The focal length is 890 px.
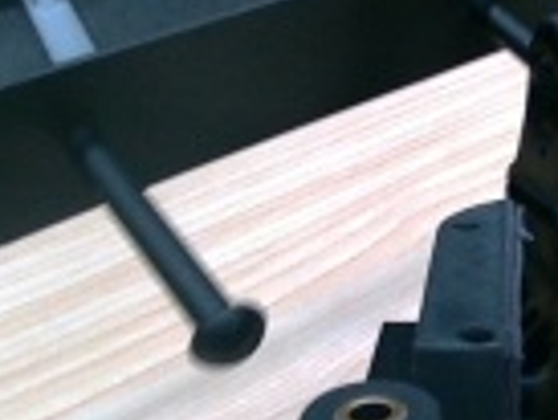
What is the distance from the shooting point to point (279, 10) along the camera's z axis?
0.422ft

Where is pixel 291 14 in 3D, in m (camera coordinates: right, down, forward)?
(0.002, -0.028, 0.130)

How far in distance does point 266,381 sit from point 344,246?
0.066m

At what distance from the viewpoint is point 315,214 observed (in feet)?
1.226

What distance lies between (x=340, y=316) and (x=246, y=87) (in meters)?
0.212

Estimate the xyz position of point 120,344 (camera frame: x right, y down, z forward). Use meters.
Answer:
(-0.055, 0.049, 0.343)

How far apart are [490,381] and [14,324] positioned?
0.999 ft

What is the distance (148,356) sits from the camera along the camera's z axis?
337 mm

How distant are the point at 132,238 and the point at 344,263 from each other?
0.244m

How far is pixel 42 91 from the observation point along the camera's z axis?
0.394 ft

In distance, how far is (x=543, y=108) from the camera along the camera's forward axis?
0.132m

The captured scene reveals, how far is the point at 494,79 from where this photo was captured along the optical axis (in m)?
0.420

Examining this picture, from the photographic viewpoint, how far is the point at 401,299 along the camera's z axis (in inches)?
13.28

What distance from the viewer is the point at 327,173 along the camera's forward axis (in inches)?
15.36

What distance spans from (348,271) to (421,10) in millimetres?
218

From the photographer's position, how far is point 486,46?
0.152 metres

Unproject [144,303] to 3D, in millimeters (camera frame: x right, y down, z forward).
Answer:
(-48, 35, 354)
